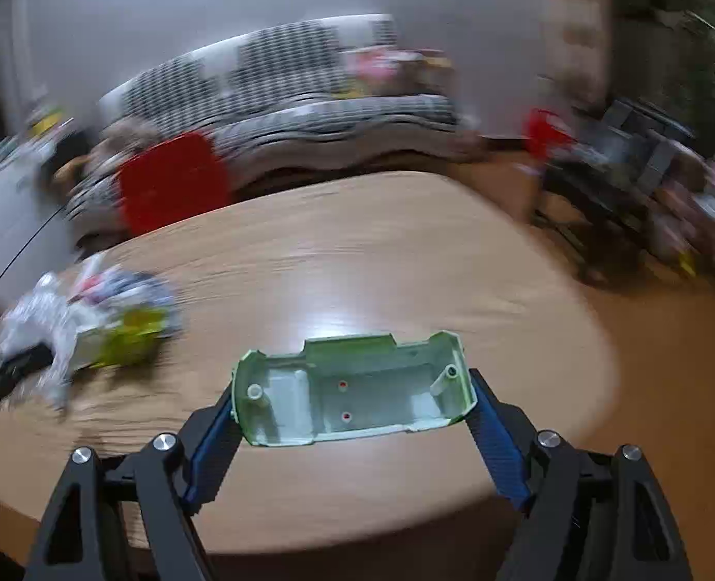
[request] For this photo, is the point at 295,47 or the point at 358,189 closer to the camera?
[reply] The point at 358,189 is the nearer one.
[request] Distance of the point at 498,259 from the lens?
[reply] Its depth is about 33.2 cm.
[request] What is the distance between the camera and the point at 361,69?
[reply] Looks like 114.0 cm.
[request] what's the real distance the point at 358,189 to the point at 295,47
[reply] Just about 122.3 cm.
